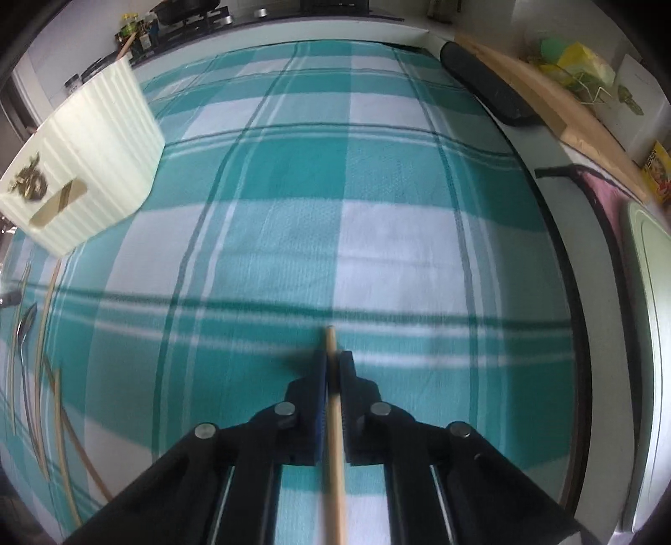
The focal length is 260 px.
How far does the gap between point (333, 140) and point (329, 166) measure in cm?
3.5

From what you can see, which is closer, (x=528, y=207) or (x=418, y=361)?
(x=418, y=361)

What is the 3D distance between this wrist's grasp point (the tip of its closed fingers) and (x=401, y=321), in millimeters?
41

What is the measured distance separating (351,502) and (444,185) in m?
0.21

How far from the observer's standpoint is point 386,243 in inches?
5.94

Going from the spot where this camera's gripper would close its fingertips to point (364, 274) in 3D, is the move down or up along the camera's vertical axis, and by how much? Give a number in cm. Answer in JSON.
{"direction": "up", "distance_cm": 4.5}

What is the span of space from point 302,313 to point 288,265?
0.099 feet

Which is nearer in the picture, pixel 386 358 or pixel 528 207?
pixel 386 358

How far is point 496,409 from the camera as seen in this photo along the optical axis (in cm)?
11.2

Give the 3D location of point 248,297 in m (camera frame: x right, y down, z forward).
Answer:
(-0.047, 0.004, 0.140)

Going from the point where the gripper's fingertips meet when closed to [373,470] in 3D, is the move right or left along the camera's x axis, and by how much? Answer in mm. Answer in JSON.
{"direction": "right", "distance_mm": 20}

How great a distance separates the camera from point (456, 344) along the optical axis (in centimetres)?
12.7

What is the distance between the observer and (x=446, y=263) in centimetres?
14.6

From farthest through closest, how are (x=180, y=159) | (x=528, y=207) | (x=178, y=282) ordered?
1. (x=180, y=159)
2. (x=528, y=207)
3. (x=178, y=282)

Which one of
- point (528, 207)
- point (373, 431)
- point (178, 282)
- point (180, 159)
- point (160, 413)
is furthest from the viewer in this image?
point (180, 159)

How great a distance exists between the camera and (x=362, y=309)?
136 mm

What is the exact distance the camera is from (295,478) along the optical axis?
0.10m

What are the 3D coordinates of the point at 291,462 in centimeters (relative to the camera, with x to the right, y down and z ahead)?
(-1.3, 5.4, 6.8)

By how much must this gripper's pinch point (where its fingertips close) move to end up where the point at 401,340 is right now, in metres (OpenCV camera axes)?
(0.036, -0.010, 0.000)

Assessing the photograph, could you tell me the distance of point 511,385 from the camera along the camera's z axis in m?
0.12

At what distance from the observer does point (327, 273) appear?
144mm

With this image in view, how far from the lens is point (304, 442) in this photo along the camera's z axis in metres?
0.07

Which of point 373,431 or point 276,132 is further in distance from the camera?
point 276,132

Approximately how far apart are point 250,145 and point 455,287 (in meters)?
0.20

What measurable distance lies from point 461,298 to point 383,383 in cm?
6.7

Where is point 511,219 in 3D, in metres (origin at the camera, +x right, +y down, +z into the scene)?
(0.141, -0.056, 0.160)

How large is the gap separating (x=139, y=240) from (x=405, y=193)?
0.673 ft
